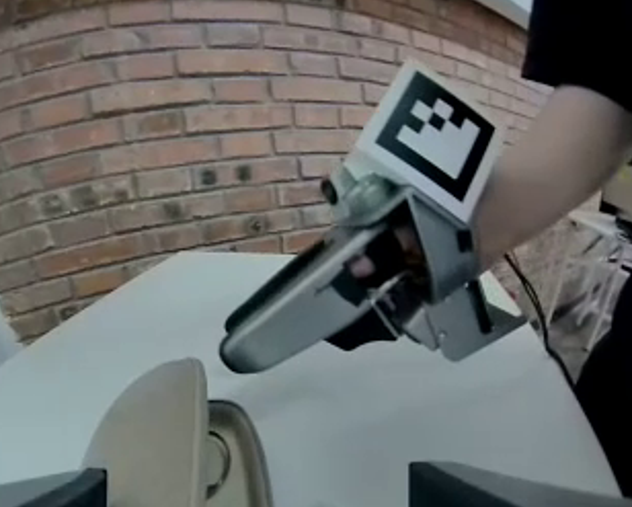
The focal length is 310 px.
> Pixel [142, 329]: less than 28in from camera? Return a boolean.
True
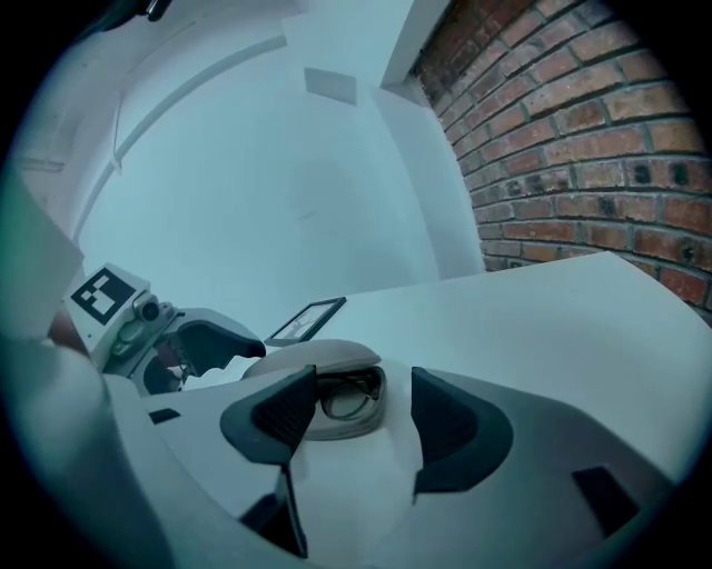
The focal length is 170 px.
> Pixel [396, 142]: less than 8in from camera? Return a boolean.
False
